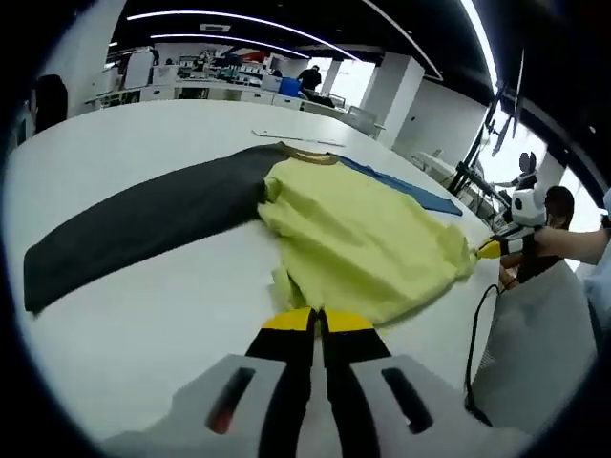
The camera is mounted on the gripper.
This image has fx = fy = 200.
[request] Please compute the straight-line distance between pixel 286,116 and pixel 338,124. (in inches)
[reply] Approximately 14.8 in.
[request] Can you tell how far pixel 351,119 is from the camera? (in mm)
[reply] About 2699 mm from the camera.
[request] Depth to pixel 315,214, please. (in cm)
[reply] Maybe 21.4 cm.
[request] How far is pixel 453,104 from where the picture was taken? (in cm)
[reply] That's 328.5 cm.
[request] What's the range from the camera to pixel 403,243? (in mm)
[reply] 239 mm, roughly.
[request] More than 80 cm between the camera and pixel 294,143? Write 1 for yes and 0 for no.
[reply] 0
